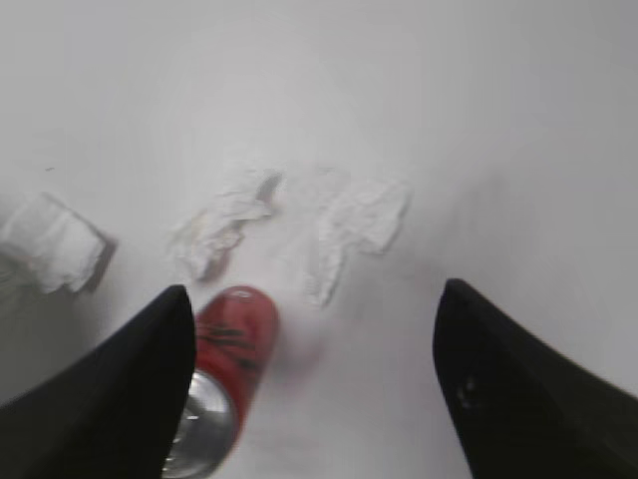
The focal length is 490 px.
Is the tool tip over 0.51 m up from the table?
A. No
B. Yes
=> A
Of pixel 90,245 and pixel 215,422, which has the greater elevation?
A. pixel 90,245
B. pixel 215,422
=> B
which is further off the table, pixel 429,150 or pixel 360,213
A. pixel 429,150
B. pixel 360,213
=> B
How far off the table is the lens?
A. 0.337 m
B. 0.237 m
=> A
